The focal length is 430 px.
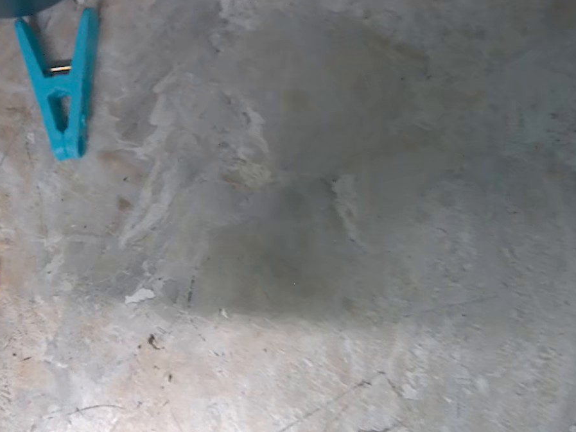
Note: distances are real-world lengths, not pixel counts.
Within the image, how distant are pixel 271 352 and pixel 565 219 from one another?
0.345 feet

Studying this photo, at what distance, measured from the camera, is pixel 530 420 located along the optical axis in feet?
0.572

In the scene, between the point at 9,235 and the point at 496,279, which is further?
the point at 496,279

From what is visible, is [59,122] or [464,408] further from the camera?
[464,408]

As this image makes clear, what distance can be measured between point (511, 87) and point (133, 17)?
13.0 centimetres

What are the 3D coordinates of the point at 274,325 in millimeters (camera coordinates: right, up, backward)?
(-6, -37, -161)

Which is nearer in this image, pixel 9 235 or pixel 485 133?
pixel 9 235

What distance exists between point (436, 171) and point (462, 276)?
0.114 ft

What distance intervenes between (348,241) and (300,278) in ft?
0.066

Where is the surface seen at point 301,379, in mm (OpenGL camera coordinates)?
(4, -55, -162)

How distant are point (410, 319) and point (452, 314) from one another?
0.014 m

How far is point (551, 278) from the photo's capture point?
0.576 feet

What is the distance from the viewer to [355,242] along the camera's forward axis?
165 mm

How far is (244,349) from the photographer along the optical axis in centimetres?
15.9

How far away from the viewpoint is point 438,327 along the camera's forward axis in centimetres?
17.0

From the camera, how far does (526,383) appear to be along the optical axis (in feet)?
0.571

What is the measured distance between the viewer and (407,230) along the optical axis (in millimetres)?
168

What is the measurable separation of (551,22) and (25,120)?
18.2 centimetres

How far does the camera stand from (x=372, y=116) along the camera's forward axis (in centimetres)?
16.7

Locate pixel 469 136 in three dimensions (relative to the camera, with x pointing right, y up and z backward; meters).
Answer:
(0.057, 0.024, -0.172)

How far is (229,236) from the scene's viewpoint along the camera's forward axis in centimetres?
15.8
